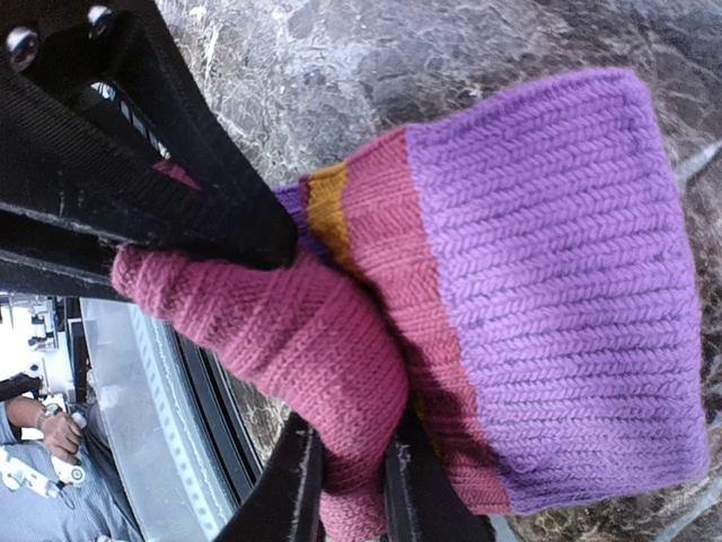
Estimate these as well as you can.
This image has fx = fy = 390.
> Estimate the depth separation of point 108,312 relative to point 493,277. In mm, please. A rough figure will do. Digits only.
295
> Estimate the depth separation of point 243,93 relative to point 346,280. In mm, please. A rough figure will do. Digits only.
73
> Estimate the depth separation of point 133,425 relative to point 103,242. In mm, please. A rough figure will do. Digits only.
261
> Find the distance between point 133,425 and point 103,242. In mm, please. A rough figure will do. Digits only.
348
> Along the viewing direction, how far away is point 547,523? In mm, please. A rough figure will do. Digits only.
66
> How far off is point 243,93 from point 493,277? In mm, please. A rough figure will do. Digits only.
131
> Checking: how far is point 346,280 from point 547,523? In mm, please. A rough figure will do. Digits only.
71
